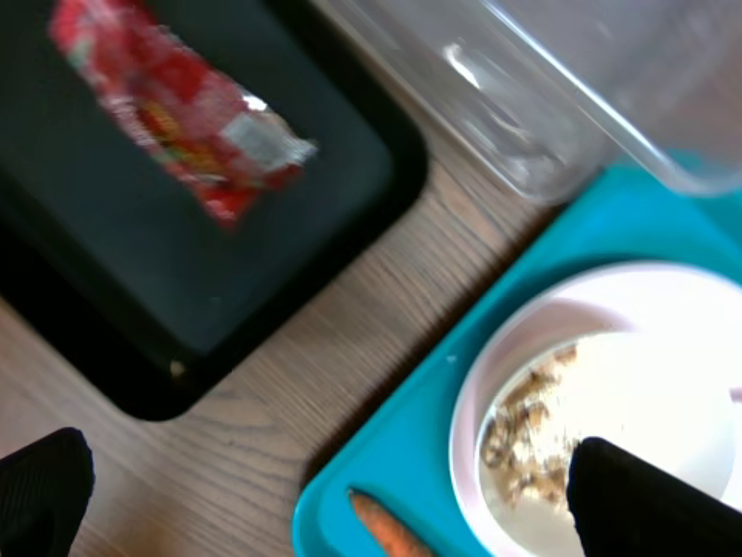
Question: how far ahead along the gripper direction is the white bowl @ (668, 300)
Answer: 15.1 centimetres

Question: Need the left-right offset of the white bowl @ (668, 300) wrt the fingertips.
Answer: 17.0 centimetres right

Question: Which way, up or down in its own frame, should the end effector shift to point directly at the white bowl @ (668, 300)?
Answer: down

